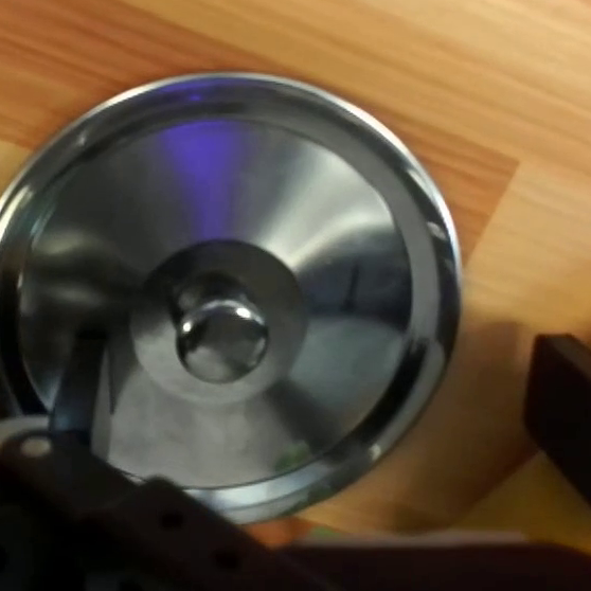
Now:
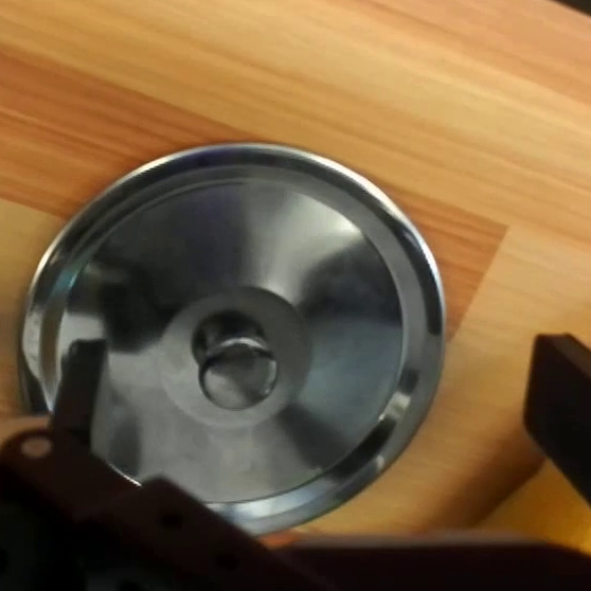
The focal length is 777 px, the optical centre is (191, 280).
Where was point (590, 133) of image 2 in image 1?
out of view
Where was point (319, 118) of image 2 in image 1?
[307, 28]
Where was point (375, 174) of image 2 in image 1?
[371, 97]
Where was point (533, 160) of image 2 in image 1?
[553, 84]
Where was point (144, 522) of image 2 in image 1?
on the gripper
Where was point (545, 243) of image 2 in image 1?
[565, 182]
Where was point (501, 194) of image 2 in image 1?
[516, 124]
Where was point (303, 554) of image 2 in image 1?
on the gripper
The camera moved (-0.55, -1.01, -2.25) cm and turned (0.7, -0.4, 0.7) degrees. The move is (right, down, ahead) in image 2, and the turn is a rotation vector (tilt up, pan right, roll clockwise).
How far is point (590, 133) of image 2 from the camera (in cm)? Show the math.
Match in image 1: out of view, so can't triangulate
Depth ~ 17.1 cm
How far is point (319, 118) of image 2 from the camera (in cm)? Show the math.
Match in image 1: (307, 28)
Lens distortion: small
Corrected for the turn = (307, 28) rotated by (-0.7, 0.4, -0.7) degrees = (309, 37)
Disparity in y = 37 - 118 = -81 px
Pixels from centre = 37 - 280 = -243 px
Depth = (focal length * move down - pixels from centre * move ahead) / disparity = (777 * (-1.01) - (-243) * (-2.25)) / (-81) = (-784.77 - 546.75) / (-81) = -1331.52 / (-81) = 16.4 cm
